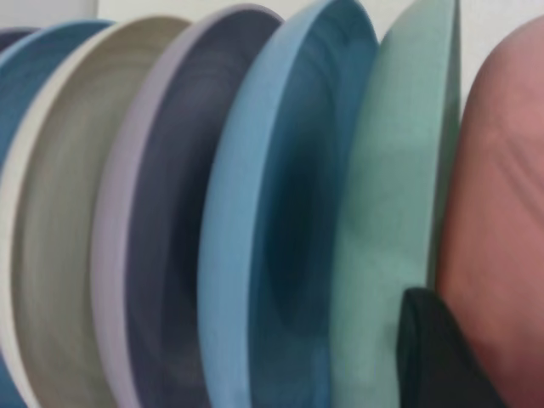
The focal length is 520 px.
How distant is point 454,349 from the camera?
0.098 m

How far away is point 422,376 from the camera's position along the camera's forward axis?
90 millimetres

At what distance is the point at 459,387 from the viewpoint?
86 mm

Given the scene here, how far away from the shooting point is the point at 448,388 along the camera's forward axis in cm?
8.6

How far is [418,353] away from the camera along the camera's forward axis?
0.329 feet

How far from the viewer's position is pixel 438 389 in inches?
3.39

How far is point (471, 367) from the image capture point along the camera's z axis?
0.092m

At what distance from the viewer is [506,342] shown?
11.7 centimetres

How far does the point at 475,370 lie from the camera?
92 mm
